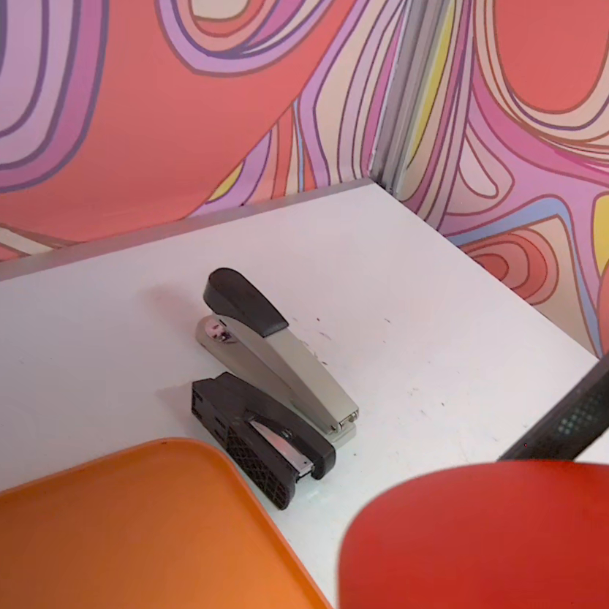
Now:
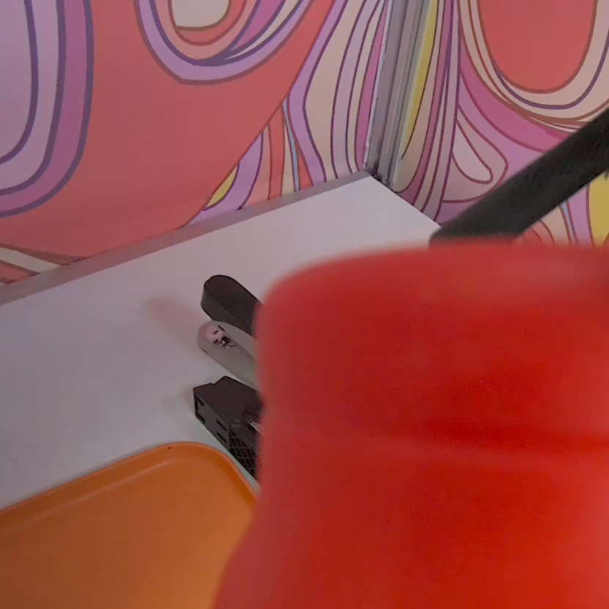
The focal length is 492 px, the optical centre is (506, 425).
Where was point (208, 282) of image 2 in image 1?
[213, 274]
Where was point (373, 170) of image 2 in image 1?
[377, 178]
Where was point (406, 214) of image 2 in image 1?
[410, 223]
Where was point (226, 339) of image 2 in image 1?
[226, 335]
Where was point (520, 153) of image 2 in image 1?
[527, 171]
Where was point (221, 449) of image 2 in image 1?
[218, 448]
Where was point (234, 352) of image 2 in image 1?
[235, 349]
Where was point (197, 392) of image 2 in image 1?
[196, 386]
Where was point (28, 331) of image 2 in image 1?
[17, 313]
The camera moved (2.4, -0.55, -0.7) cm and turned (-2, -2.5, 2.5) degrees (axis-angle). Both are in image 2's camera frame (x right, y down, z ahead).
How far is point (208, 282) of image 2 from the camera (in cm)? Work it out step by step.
Same point in image 1: (213, 274)
Lens distortion: small, but non-square pixels can throw off triangulation
Depth ≈ 39.3 cm
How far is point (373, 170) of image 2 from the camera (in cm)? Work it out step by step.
Same point in image 1: (377, 178)
Lens distortion: small, but non-square pixels can throw off triangulation
Depth ≈ 75.0 cm
